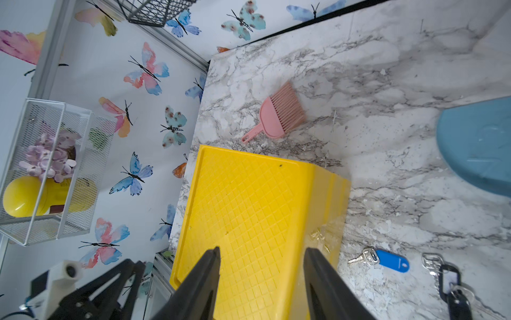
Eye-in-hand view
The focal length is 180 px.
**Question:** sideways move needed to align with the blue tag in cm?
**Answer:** 22.0 centimeters to the right.

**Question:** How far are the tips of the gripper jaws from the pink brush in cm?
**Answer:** 40.3 centimeters.

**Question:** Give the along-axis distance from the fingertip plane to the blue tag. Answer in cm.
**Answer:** 13.3 centimeters.

